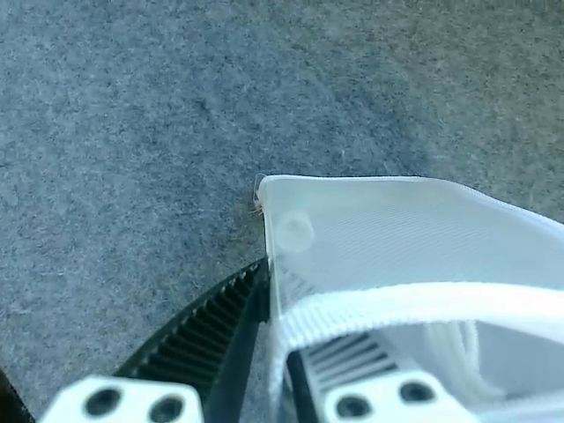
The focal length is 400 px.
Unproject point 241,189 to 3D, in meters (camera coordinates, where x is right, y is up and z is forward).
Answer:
(-0.032, 0.019, 0.297)

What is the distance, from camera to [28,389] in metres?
0.256

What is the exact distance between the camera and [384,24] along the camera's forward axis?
0.342m

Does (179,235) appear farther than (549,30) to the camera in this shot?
No

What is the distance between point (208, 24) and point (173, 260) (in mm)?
198

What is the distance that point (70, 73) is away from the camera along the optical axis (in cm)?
31.6

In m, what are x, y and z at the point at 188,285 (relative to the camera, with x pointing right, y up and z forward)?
(-0.067, -0.049, 0.277)

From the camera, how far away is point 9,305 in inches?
10.54

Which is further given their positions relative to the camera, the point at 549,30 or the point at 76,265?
the point at 549,30

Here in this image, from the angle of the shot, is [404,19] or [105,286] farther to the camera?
[404,19]

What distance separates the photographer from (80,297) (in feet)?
0.892

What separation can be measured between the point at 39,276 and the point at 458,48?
1.220ft

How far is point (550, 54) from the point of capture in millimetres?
345

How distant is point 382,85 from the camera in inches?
12.88

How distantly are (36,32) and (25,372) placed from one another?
0.263 meters

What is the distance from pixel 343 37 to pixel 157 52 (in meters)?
0.154

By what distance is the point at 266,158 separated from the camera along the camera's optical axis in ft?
0.999

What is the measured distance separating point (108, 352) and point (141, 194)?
4.33 inches

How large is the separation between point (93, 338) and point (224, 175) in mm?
142

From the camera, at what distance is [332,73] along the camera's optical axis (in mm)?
327

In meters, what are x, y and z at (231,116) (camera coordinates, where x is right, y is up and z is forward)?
(-0.041, 0.077, 0.312)
